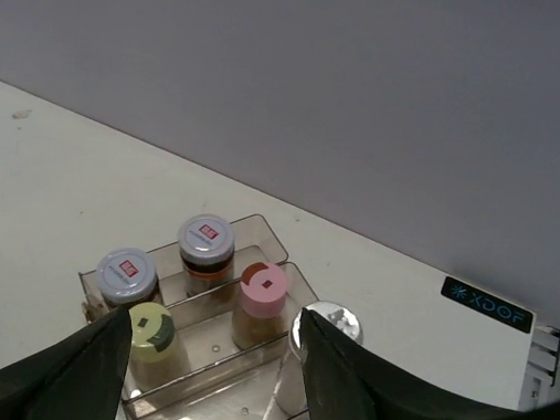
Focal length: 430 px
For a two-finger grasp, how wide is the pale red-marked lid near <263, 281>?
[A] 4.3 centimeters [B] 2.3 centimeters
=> A
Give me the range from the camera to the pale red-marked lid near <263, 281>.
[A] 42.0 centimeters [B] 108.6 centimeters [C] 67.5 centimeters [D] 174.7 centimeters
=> A
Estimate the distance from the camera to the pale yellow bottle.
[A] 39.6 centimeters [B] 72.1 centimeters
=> A
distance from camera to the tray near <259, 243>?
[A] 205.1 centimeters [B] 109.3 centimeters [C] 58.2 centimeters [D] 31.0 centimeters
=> C
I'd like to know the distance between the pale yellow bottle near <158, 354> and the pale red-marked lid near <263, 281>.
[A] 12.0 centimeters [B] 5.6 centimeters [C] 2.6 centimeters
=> A
